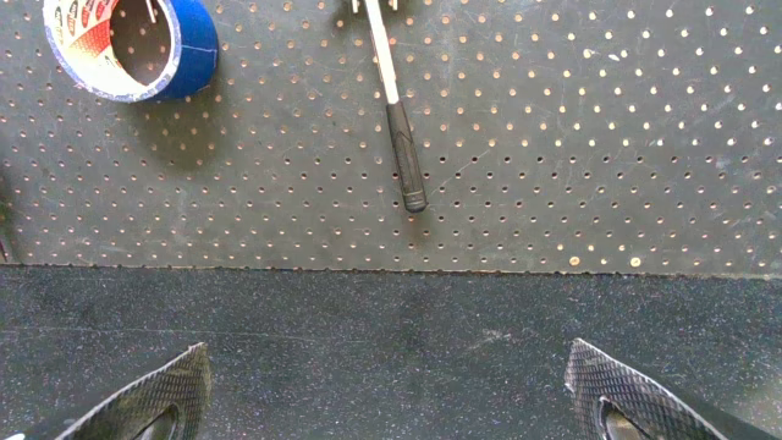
| lateral correction for the tape roll | Left. |
| the hammer approach-axis distance ahead of gripper | 9.1 in. |
| the tape roll depth along approach from fingertips | 8.8 in. |
| the hammer lateral position vs fingertips | 0.5 in to the right. |
| the tape roll vertical alignment error from the tool axis, hand camera | 2.7 in up. |
